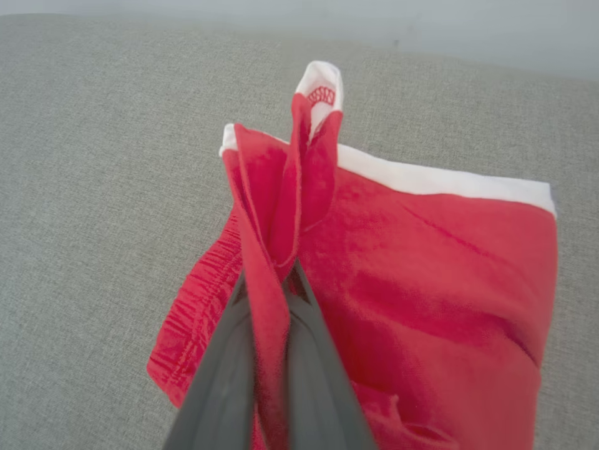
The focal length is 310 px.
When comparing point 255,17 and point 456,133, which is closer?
point 456,133

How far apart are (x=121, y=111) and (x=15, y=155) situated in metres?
0.10

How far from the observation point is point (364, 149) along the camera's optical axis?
20.2cm

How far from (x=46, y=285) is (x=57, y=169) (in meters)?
0.09

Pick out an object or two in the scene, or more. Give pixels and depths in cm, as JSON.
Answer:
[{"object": "red shorts", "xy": [431, 262], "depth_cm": 15.9}]

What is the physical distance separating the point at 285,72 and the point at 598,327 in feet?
0.82

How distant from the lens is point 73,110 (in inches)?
9.82

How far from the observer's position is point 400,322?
0.477ft

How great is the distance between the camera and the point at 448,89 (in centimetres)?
22.6

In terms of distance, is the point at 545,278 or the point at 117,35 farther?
the point at 117,35

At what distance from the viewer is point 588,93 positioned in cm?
21.3

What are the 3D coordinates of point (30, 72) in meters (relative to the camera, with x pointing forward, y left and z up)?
(0.287, 0.264, 0.151)

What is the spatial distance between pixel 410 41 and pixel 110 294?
411mm

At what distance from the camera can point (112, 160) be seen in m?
0.22

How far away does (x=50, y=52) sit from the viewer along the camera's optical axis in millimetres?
301

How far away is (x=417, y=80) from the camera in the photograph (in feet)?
0.76

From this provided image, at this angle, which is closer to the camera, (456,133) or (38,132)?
(456,133)

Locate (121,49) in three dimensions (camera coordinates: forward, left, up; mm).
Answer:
(286, 167, 166)
